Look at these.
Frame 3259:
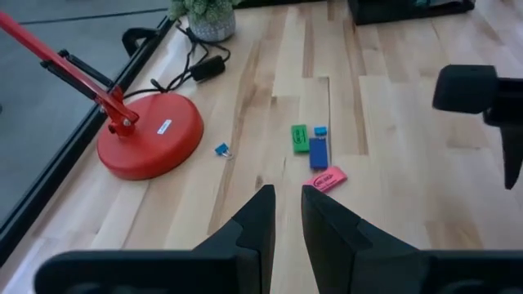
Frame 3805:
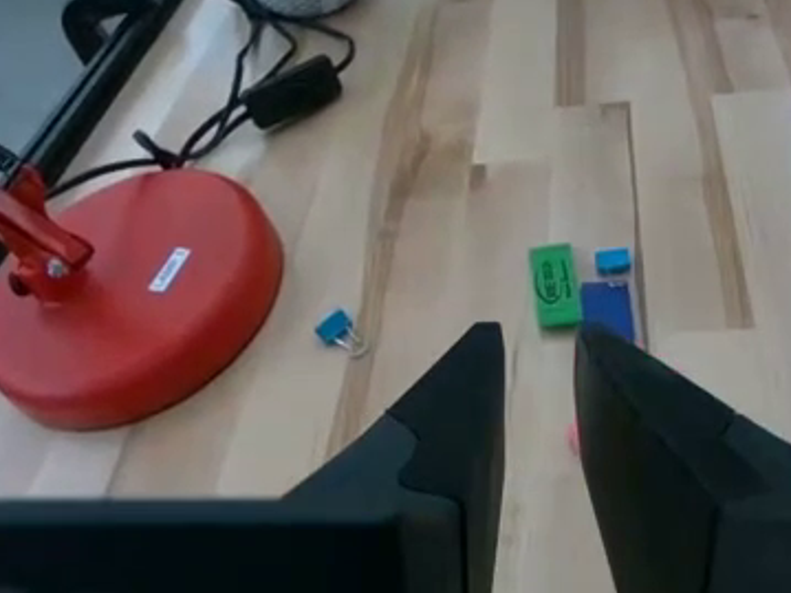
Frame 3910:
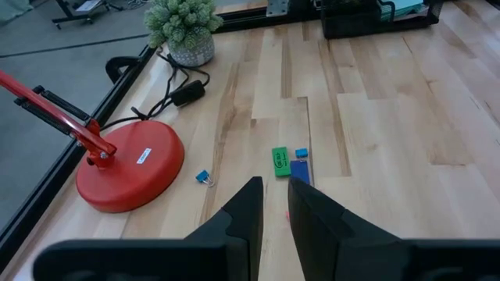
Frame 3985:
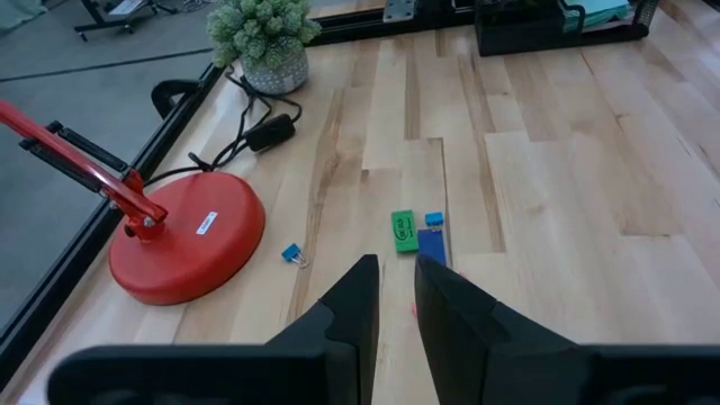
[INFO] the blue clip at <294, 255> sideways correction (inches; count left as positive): 3
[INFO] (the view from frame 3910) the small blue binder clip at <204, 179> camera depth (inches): 13
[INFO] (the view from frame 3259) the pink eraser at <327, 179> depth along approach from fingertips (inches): 7
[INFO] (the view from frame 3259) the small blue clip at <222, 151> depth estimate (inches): 14
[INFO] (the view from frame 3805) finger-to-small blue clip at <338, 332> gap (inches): 9
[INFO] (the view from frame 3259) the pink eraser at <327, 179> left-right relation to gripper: right
